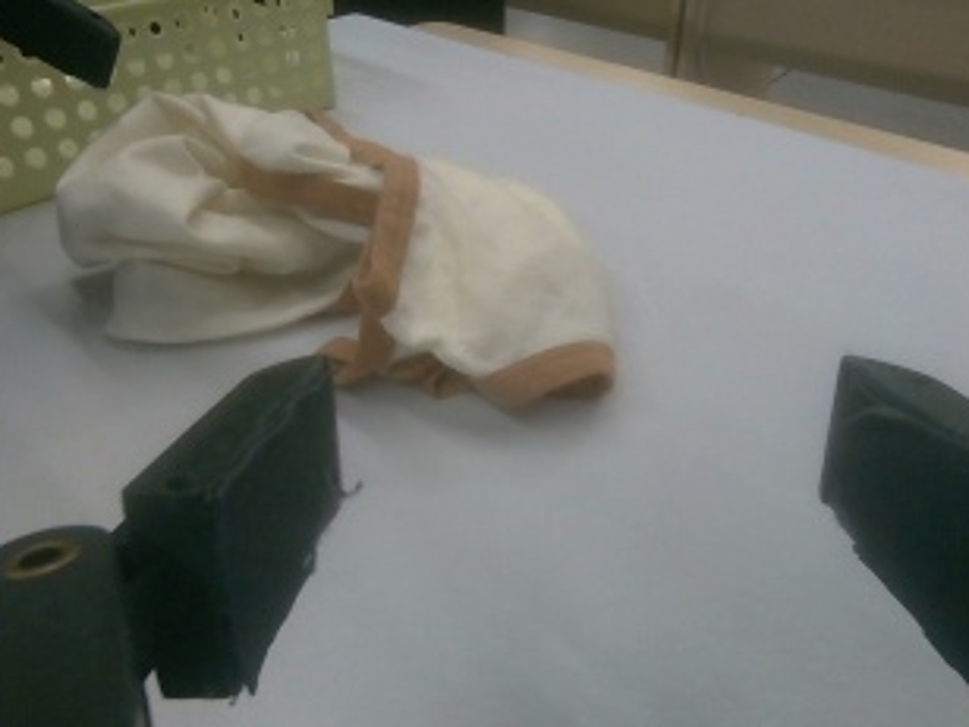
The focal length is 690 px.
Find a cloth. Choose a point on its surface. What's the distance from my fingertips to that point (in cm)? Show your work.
Where the fingertips would meet: at (575, 390), depth ~ 11.2 cm
Cloth: at (259, 218), depth ~ 25.1 cm
Ahead = object depth - fingertip depth = 25.1 - 11.2 = 13.9 cm
Right of the fingertips ~ -10.5 cm
Down from the fingertips ~ -5.5 cm
Distance = sqrt(ahead**2 + right**2 + down**2) = sqrt(13.9**2 + (-10.5)**2 + (-5.5)**2) = 18.3 cm
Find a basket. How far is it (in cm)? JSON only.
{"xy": [228, 42], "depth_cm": 37.7}
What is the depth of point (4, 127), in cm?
31.9
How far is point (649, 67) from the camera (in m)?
1.83
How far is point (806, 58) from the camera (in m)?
1.57
